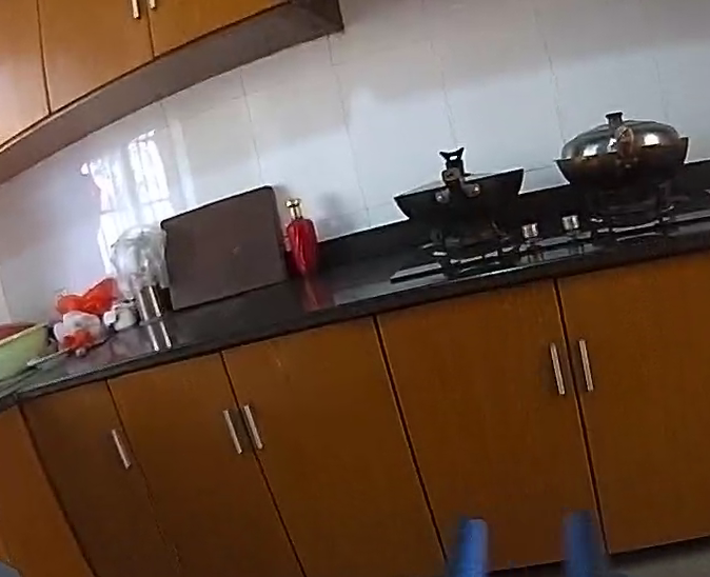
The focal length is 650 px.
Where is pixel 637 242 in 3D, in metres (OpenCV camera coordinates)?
(0.546, -0.099, 1.186)

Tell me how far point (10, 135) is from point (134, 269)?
2.038ft

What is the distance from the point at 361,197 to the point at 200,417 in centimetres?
78.7

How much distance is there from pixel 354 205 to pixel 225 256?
0.43m

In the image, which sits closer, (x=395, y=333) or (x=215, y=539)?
(x=395, y=333)

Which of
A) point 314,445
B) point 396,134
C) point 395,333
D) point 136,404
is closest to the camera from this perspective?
point 395,333

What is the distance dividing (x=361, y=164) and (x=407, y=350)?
73.7 centimetres

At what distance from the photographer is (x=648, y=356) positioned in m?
1.21

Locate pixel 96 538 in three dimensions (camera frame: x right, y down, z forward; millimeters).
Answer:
(-827, 709, 1772)

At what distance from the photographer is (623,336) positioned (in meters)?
1.22

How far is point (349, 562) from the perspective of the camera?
1.52 m

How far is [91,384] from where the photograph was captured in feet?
5.34

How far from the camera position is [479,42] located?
5.695 feet

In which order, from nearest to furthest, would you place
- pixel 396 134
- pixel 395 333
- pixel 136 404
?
pixel 395 333 < pixel 136 404 < pixel 396 134

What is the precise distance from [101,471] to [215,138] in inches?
41.30

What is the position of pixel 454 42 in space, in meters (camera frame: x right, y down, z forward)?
(0.251, -0.706, 1.757)

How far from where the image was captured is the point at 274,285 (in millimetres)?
1919

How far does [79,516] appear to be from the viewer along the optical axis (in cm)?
176.8

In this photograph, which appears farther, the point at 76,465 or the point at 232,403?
the point at 76,465

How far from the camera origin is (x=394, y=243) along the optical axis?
1.89 m

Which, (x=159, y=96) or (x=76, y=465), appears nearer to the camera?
(x=76, y=465)

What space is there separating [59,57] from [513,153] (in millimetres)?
1377

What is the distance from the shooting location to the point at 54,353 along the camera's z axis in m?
2.08
